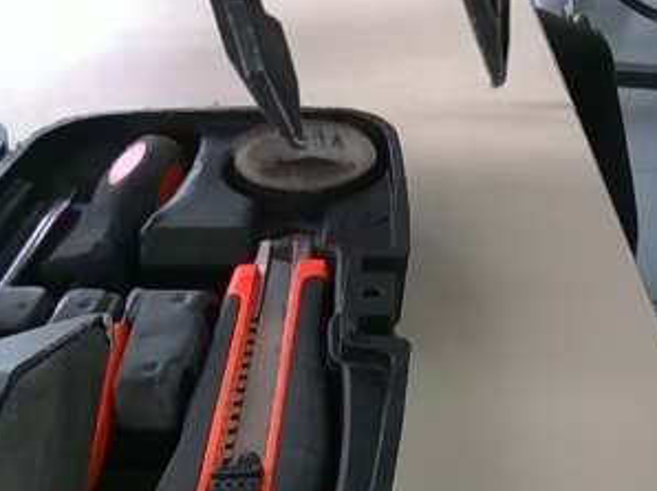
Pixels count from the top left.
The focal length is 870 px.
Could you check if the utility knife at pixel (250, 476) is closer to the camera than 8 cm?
No.

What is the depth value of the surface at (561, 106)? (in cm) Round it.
39 cm.

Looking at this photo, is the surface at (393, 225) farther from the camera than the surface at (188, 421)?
Yes.

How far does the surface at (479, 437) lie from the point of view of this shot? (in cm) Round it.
22 cm.

